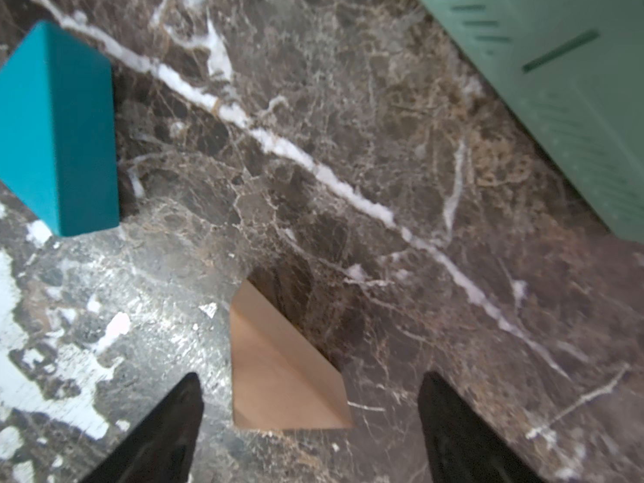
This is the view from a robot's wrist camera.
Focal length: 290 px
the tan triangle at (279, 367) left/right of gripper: left
